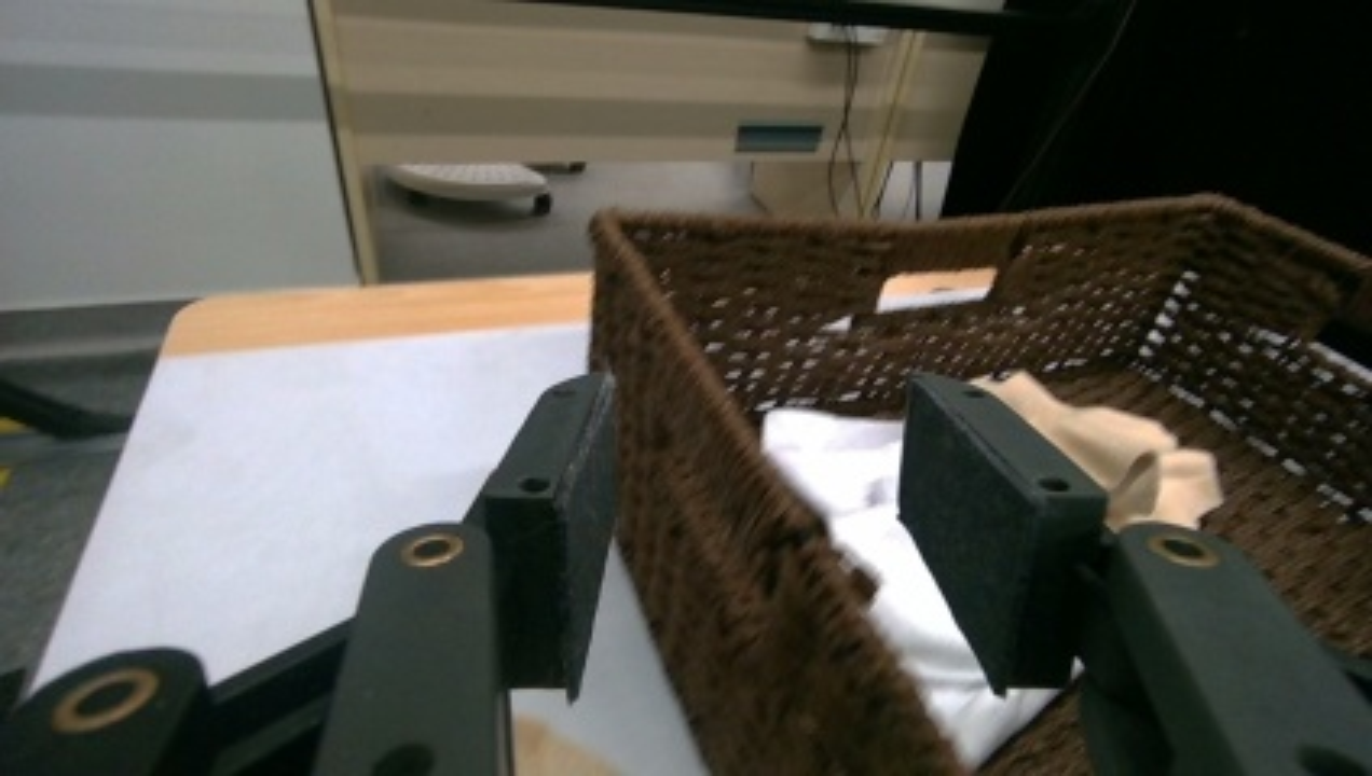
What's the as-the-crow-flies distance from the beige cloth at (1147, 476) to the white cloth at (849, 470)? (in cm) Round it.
around 13 centimetres
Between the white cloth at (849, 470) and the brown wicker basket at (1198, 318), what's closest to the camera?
the white cloth
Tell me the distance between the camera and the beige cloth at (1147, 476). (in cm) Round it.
around 31 centimetres
